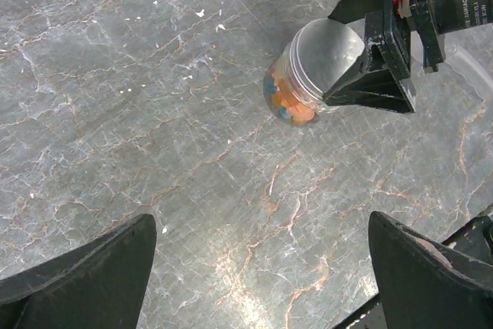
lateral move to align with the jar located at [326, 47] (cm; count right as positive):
6
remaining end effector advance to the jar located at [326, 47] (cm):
23
